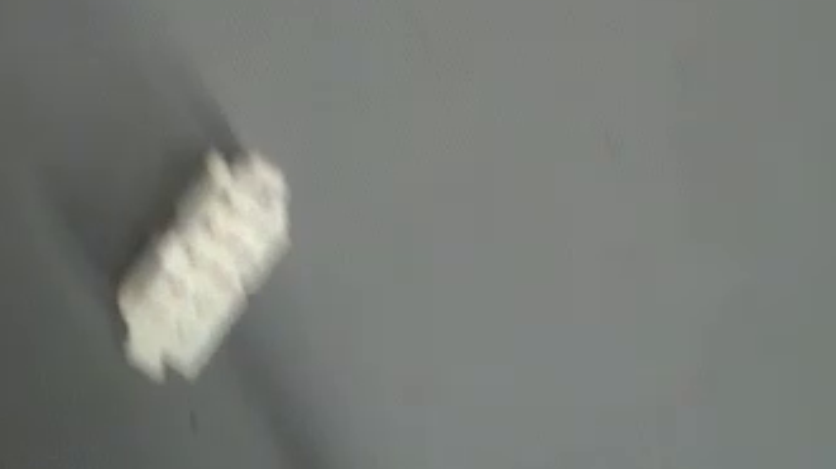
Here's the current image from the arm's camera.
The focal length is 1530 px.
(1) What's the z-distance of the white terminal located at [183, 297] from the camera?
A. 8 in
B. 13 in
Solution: A
